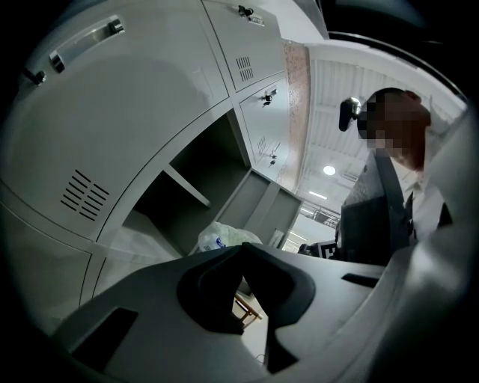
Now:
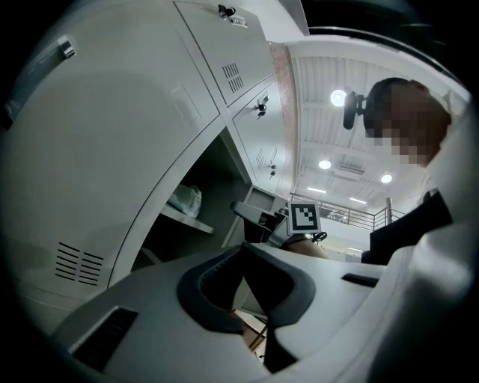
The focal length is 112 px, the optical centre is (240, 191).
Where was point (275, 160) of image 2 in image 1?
[276, 151]
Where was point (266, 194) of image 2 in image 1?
[262, 178]
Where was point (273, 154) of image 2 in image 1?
[276, 145]
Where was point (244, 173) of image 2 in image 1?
[244, 154]
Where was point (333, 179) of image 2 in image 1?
[335, 186]
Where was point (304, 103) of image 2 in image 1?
[317, 106]
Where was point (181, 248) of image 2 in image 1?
[177, 219]
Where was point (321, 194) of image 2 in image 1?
[321, 199]
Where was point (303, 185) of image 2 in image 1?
[305, 188]
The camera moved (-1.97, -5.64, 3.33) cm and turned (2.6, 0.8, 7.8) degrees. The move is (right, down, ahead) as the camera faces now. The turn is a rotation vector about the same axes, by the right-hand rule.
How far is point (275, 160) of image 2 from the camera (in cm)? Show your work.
In image 1: (276, 151)
Lens distortion: small
Corrected for the turn = (276, 151) rotated by (-2.6, -0.8, -7.8) degrees = (268, 152)
Disparity in y = 152 - 160 = -8 px, too small to triangulate
Estimated depth ≈ 61.6 cm
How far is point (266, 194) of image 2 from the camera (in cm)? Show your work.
In image 1: (262, 178)
Lens distortion: small
Corrected for the turn = (262, 178) rotated by (-2.6, -0.8, -7.8) degrees = (259, 180)
Disparity in y = 180 - 194 = -14 px
Pixels from centre = 180 - 191 = -11 px
Depth = (focal length · move down - pixels from centre · move ahead) / disparity = (112 · (-5.64) - (-11) · 3.33) / (-14) = (-631.68 - (-36.63)) / (-14) = -595.05 / (-14) = 42.5 cm
